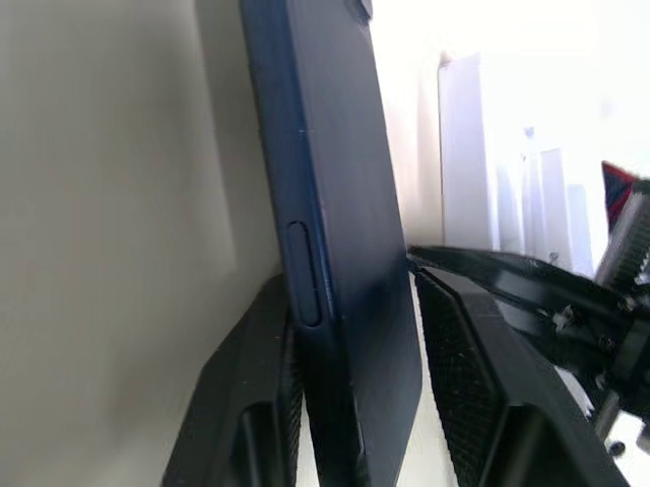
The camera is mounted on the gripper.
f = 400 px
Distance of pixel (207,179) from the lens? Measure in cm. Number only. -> 9.0
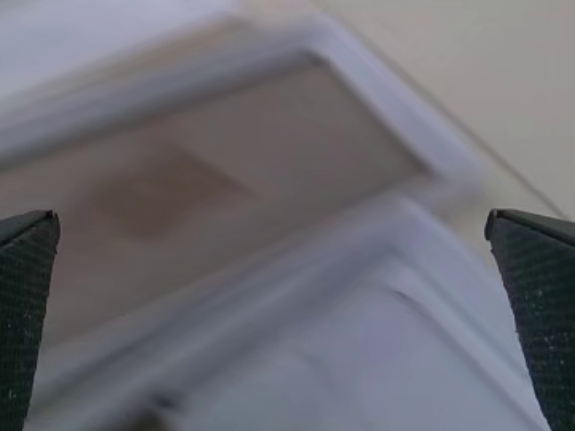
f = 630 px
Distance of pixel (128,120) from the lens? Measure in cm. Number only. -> 24.1
